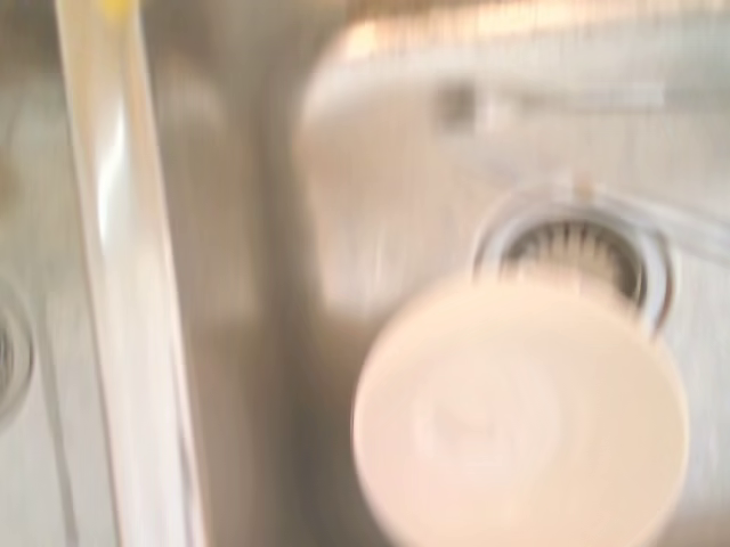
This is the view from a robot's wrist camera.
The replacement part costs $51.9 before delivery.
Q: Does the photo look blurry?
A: Yes, it does
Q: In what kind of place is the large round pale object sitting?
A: In a sink
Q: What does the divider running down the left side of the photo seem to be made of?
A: Shiny metal
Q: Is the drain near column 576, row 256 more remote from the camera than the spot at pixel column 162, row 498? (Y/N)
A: Y
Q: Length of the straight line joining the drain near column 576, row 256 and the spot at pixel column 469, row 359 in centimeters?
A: 13.9
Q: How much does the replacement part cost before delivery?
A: $51.9
